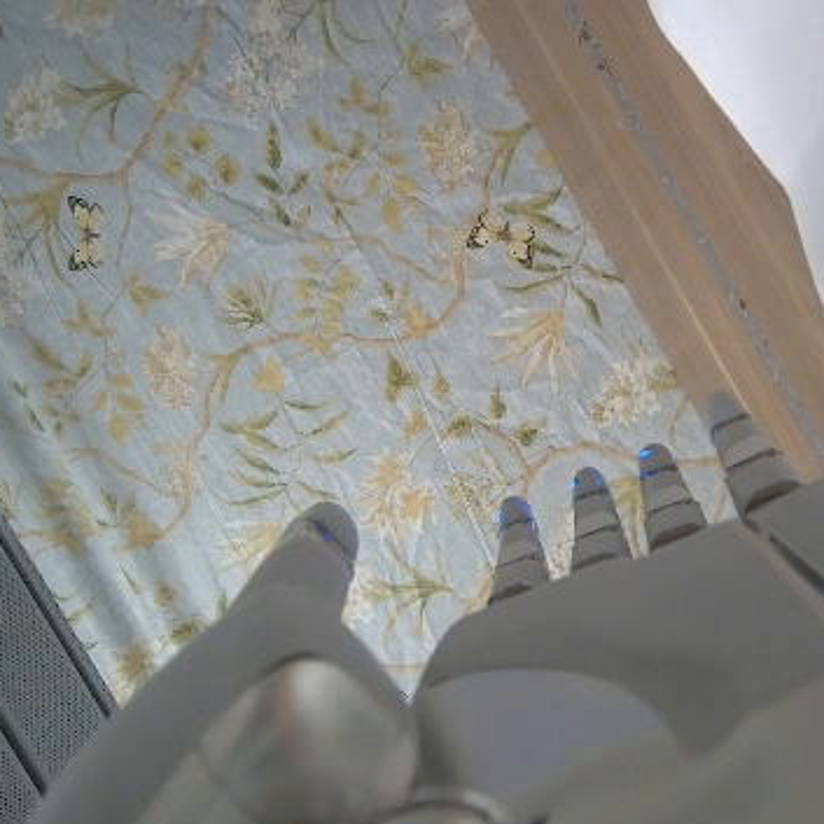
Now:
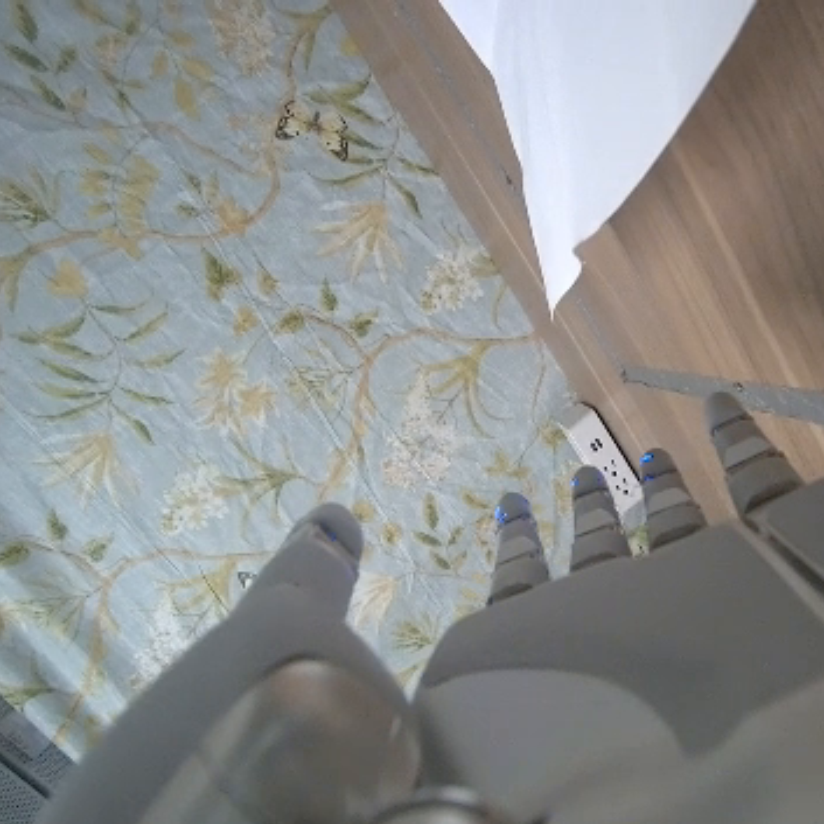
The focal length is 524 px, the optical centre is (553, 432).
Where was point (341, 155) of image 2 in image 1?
[526, 263]
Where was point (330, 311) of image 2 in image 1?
[497, 418]
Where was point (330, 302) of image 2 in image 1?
[498, 409]
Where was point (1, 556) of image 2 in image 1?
[175, 633]
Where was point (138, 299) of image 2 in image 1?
[325, 398]
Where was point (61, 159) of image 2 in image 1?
[281, 269]
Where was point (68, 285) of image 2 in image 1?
[269, 382]
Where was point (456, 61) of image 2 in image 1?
[698, 172]
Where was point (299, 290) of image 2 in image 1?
[470, 396]
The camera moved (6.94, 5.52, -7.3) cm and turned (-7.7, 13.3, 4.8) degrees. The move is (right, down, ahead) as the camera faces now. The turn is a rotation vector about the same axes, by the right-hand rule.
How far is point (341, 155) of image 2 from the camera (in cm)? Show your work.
Same point in image 1: (526, 263)
Lens distortion: small, but non-square pixels can throw off triangulation
Estimated depth: about 63.5 cm
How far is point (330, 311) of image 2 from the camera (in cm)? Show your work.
Same point in image 1: (497, 418)
Lens distortion: small, but non-square pixels can throw off triangulation
Estimated depth: about 66.3 cm
